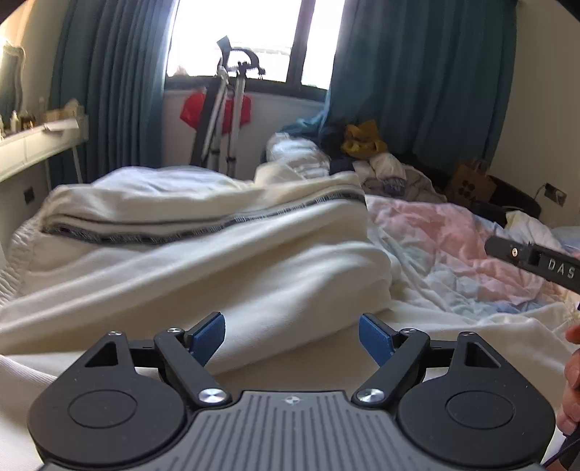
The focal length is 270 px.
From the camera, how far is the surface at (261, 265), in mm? 246 mm.
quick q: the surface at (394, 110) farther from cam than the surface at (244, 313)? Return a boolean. True
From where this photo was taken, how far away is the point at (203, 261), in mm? 218 mm.
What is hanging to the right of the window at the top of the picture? a blue curtain
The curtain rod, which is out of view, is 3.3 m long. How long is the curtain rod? 3.3 m
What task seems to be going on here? handling or folding laundry
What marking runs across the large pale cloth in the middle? a dark stripe
